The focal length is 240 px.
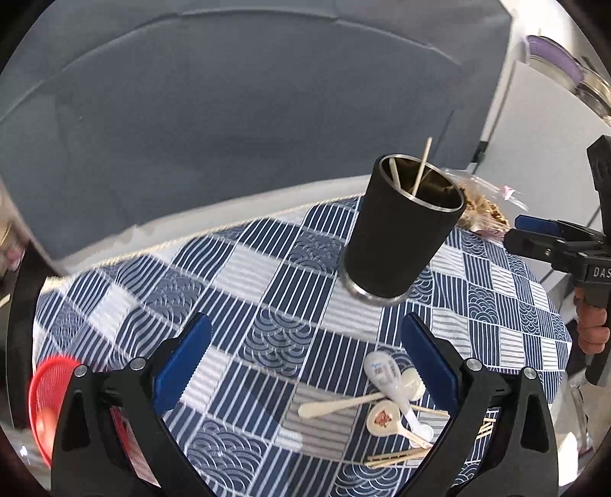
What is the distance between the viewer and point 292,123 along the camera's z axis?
1.080 feet

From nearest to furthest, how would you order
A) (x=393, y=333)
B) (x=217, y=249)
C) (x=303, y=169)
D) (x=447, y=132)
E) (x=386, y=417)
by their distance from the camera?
(x=386, y=417)
(x=393, y=333)
(x=217, y=249)
(x=303, y=169)
(x=447, y=132)

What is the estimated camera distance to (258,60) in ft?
0.761

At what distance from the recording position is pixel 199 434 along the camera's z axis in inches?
6.63

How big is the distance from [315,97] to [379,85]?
12.5cm

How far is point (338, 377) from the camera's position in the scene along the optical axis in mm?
231

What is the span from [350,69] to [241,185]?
26.5 centimetres

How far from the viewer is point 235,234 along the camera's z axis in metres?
0.350

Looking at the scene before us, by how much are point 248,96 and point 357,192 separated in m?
0.287

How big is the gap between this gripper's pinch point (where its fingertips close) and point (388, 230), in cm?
13.2

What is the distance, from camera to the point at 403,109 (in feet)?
1.242

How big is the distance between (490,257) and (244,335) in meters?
0.483

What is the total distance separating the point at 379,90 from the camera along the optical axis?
1.086ft

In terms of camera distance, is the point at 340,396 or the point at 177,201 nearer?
the point at 340,396

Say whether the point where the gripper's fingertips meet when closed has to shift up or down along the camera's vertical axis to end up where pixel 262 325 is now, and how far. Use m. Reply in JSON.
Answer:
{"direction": "down", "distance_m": 0.056}

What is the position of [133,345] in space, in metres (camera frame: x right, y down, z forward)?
(-0.210, 0.119, 0.214)

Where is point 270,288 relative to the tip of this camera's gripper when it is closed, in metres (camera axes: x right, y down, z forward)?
(-0.044, 0.016, 0.167)

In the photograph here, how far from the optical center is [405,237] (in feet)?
0.694

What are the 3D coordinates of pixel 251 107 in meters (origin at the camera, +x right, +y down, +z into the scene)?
(-0.076, -0.198, 0.282)

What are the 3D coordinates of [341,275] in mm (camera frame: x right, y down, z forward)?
(50, 36, 319)

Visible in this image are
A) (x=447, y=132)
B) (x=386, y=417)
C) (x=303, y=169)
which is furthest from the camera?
(x=447, y=132)

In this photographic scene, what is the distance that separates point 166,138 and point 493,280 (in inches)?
23.48

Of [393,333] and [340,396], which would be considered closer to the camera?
[340,396]

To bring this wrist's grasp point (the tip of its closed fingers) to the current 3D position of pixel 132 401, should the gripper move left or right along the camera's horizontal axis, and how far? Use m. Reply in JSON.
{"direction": "left", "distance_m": 0.051}

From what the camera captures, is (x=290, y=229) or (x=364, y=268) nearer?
(x=364, y=268)

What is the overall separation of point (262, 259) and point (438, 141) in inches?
20.43

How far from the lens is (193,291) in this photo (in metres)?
0.280
